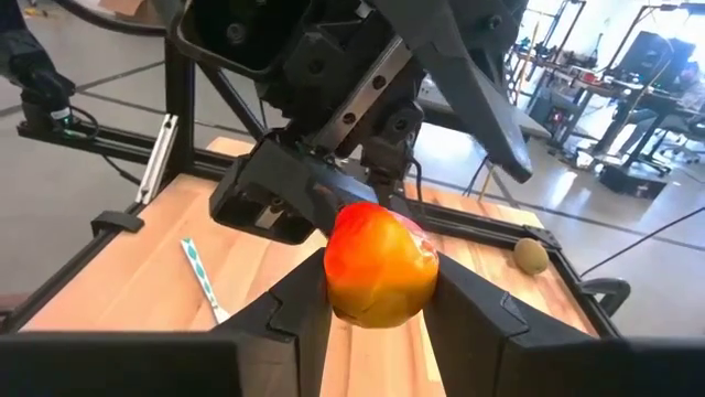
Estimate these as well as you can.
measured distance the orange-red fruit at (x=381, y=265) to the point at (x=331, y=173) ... 8 cm
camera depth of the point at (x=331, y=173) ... 16 cm
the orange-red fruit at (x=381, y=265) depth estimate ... 8 cm
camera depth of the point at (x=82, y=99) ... 277 cm
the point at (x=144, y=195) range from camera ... 56 cm
